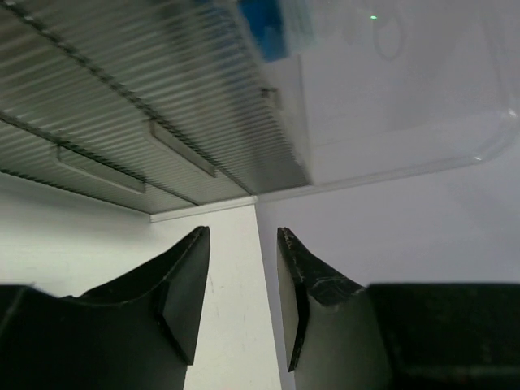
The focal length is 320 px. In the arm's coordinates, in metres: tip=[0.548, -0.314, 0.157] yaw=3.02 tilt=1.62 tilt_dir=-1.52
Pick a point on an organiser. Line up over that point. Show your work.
Organiser: at (163, 98)
Going straight down, the gripper lands at: (18, 281)
Offset right in the picture: about -0.064 m, ignoring height (the point only appears right of the landing spot because of the viewpoint)
Offset up in the picture: about 0.020 m
Picture right, in the arm's axes = (cos(yaw), sin(yaw)) = (cos(3.02), sin(3.02)) = (-0.993, 0.121)
Picture up, in the arm's axes = (-sin(yaw), cos(yaw)) = (-0.121, -0.993)
Move = offset right * picture right + offset up * picture up = -0.064 * (-0.993, 0.121) + 0.020 * (-0.121, -0.993) = (0.061, -0.028) m
Target = tip + move = (0.548, -0.314) + (0.061, -0.028) = (0.609, -0.342) m
Distance to move = sqrt(0.061^2 + (-0.028)^2) = 0.067 m
Lined up before the move (within 0.02 m)? 0.067 >= 0.02, so no
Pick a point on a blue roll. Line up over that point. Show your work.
Blue roll: at (264, 28)
Going straight down, the gripper lands at: (18, 281)
Offset right in the picture: about -0.051 m, ignoring height (the point only appears right of the landing spot because of the viewpoint)
Offset up in the picture: about 0.133 m
Picture right, in the arm's axes = (cos(yaw), sin(yaw)) = (cos(3.02), sin(3.02)) = (-0.993, 0.121)
Picture up, in the arm's axes = (-sin(yaw), cos(yaw)) = (-0.121, -0.993)
Move = offset right * picture right + offset up * picture up = -0.051 * (-0.993, 0.121) + 0.133 * (-0.121, -0.993) = (0.035, -0.138) m
Target = tip + move = (0.548, -0.314) + (0.035, -0.138) = (0.583, -0.452) m
Distance to move = sqrt(0.035^2 + (-0.138)^2) = 0.142 m
Lined up before the move (within 0.02 m)? 0.142 >= 0.02, so no
